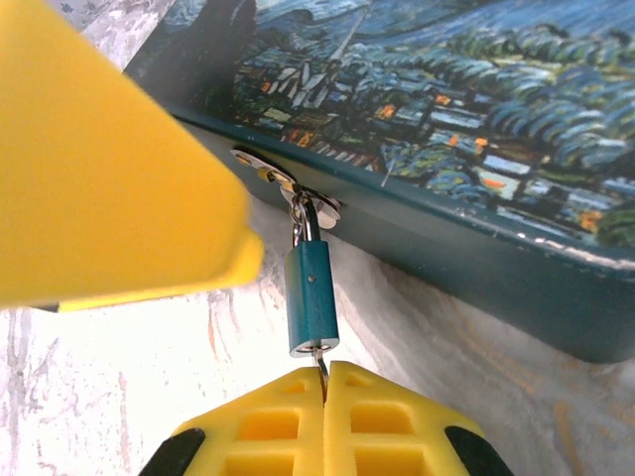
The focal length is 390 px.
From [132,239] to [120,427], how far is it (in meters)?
0.17

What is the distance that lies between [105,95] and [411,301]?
112mm

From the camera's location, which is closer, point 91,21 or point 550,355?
point 550,355

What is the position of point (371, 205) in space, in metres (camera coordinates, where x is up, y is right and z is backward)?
(0.006, 0.010, -0.077)

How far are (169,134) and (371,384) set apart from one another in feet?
0.20

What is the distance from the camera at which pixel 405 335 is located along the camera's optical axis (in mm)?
128

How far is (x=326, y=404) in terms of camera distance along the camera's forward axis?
0.236 feet

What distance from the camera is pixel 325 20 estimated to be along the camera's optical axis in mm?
87

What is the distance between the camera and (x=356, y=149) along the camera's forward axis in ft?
0.24

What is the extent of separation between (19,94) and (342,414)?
64 mm

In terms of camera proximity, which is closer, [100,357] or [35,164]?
[35,164]

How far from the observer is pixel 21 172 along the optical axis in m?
0.04

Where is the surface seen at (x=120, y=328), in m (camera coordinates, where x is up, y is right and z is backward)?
(-0.047, -0.104, -0.201)

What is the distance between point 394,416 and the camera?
0.07m

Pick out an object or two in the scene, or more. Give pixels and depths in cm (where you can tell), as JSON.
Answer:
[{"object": "hasp", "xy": [289, 189], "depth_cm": 9.7}, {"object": "painted box", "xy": [466, 110]}, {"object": "padlock", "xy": [313, 298], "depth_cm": 8.9}, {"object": "key", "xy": [322, 364], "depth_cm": 9.0}]

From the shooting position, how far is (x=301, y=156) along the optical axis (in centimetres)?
7.9

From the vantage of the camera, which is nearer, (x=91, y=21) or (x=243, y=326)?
(x=243, y=326)

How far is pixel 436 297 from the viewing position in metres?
0.13
